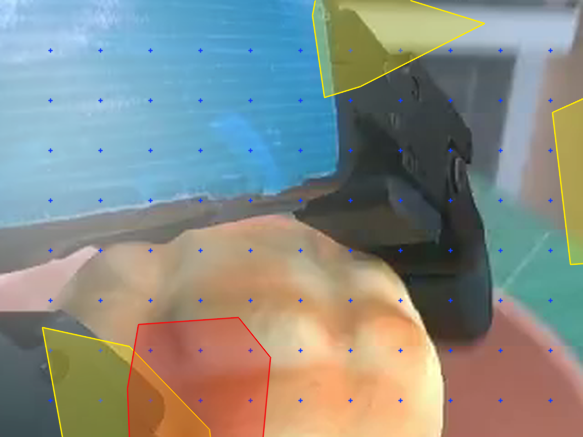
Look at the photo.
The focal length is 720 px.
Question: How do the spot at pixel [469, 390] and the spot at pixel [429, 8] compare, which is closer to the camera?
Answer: The spot at pixel [469, 390]

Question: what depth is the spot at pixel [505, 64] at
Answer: Around 48.5 inches

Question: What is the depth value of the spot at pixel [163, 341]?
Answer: Around 5.4 inches

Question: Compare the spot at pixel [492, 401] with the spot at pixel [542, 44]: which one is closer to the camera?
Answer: The spot at pixel [492, 401]

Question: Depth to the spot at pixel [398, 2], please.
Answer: Around 43.0 inches

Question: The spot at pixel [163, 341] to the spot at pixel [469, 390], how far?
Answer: Around 5.2 inches

